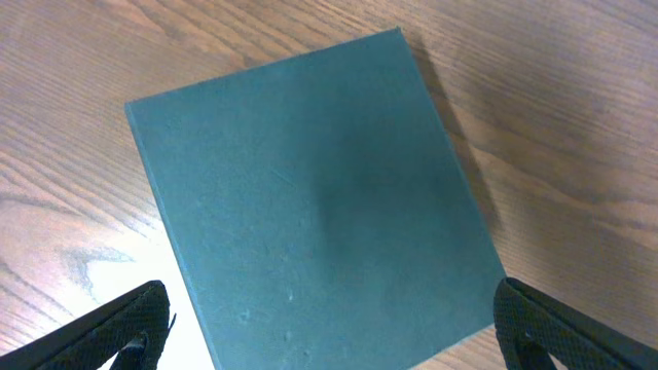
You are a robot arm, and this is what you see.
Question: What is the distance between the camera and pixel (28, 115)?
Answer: 29.8 cm

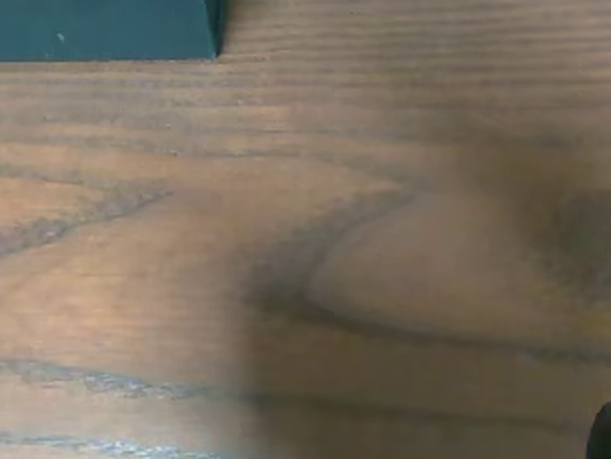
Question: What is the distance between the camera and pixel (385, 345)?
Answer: 19.9 cm

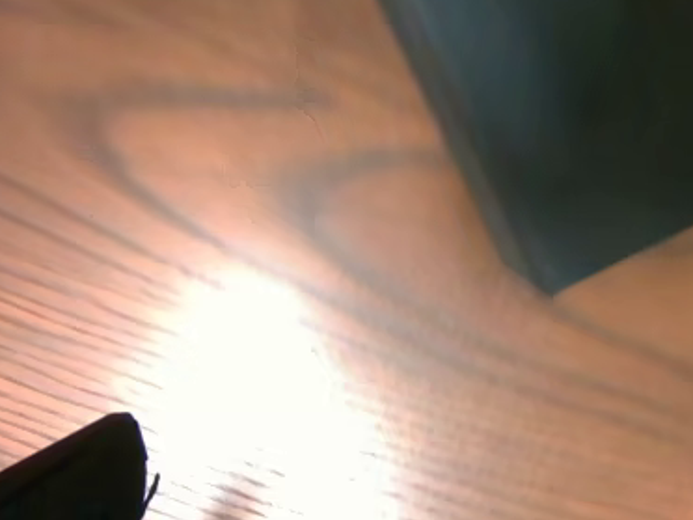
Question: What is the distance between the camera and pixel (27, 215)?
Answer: 27.0 cm

